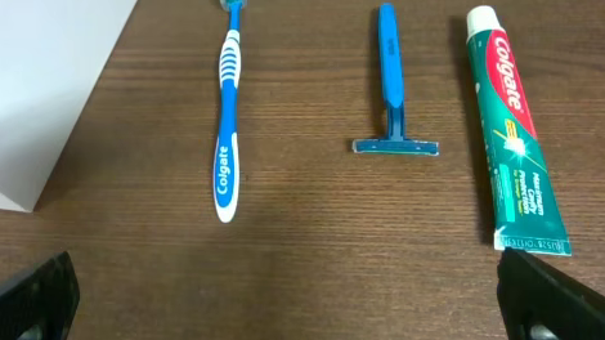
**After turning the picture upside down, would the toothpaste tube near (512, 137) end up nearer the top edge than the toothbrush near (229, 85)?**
yes

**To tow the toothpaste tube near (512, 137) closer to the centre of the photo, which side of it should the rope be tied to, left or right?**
left

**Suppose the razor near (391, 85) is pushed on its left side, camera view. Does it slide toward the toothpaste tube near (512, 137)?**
yes

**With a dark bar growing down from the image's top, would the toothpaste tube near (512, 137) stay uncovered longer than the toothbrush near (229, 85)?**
yes

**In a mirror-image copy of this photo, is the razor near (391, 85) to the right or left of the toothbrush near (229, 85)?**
left

